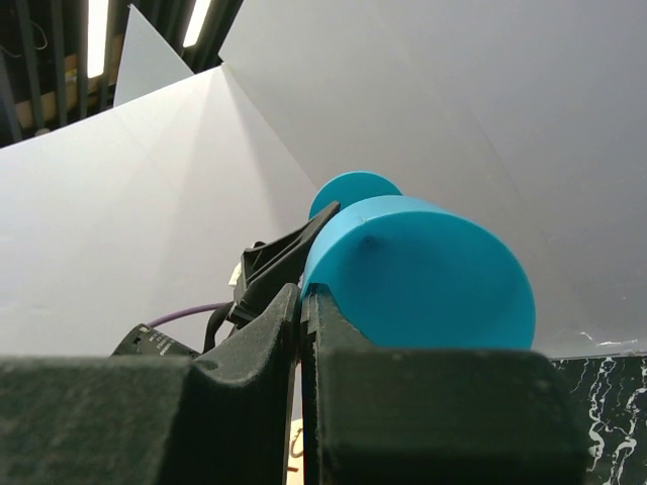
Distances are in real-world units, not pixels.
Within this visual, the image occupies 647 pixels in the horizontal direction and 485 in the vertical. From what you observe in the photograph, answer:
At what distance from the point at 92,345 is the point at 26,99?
8.095 ft

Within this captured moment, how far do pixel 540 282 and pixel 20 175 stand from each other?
96.4 centimetres

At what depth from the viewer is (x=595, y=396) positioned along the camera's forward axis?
0.642 meters

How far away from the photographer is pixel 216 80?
0.942m

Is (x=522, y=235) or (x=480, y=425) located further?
(x=522, y=235)

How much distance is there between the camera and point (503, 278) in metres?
0.145

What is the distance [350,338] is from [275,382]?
2.0cm

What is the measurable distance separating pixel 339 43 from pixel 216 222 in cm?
43.3

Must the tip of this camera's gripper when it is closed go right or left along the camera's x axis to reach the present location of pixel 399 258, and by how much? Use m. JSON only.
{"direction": "right", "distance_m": 0.040}

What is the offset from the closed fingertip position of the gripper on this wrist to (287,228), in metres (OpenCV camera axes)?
(-0.077, -0.057, 0.771)

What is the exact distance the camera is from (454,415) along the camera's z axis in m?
0.031

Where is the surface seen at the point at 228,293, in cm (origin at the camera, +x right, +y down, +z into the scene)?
(-19.5, 9.6, 81.2)

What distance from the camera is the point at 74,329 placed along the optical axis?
26.23 inches

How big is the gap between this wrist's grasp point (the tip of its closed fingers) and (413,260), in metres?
0.049

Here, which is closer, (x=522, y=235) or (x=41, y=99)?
(x=522, y=235)

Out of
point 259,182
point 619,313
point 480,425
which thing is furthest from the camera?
point 259,182

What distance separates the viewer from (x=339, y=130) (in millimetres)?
867

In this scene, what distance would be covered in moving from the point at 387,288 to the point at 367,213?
1.40 inches

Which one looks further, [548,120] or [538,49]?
[548,120]

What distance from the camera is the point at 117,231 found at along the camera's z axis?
743 mm

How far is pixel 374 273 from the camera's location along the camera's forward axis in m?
0.170

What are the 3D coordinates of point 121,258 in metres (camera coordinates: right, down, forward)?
(-0.375, 0.022, 0.733)

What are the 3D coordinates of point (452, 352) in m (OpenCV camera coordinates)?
(0.011, 0.009, 0.034)

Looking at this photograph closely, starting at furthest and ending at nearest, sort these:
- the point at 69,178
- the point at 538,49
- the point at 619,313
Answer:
the point at 69,178, the point at 619,313, the point at 538,49

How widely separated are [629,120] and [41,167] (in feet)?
3.094

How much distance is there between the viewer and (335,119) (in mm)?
857

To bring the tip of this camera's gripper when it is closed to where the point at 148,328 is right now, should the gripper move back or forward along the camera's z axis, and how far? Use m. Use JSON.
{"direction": "forward", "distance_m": 0.150}
